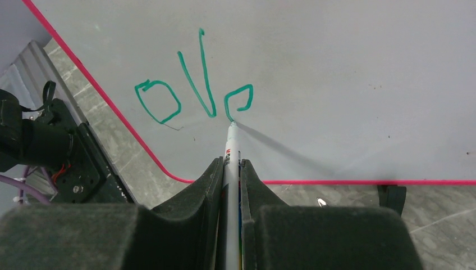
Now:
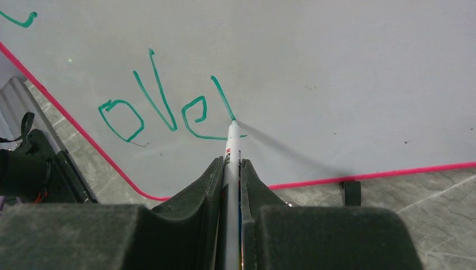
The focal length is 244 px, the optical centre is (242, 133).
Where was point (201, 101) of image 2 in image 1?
[247, 90]
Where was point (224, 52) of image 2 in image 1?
[285, 38]
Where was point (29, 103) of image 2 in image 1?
[49, 71]
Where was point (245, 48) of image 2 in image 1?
[310, 35]
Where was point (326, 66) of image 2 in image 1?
[400, 62]
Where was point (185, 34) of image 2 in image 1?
[244, 14]
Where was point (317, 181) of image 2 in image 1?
[356, 181]
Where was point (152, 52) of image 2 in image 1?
[203, 32]
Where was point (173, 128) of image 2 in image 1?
[212, 115]
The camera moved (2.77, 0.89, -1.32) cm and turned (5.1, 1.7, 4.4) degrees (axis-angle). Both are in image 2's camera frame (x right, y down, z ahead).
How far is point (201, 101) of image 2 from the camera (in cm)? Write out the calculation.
Match in image 1: (247, 90)
Lens distortion: small
Without the rotation = (247, 90) rotated by (-5.1, -1.7, -4.4) degrees = (237, 112)
Parallax in x = 237 - 201 = 36 px
Pixels from centre = 237 - 242 = -5 px
Depth = (focal length * move right - pixels from centre * move ahead) / parallax = (244 * 2.77 - (-5) * (-1.32)) / 36 = (675.88 - 6.6) / 36 = 669.28 / 36 = 18.6 cm
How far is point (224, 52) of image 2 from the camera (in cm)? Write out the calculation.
Match in image 1: (285, 38)
Lens distortion: small
Without the rotation = (285, 38) rotated by (-5.1, -1.7, -4.4) degrees = (270, 60)
Parallax in x = 270 - 224 = 46 px
Pixels from centre = 270 - 242 = 28 px
Depth = (focal length * move right - pixels from centre * move ahead) / parallax = (244 * 2.77 - 28 * (-1.32)) / 46 = (675.88 - (-36.96)) / 46 = 712.84 / 46 = 15.5 cm
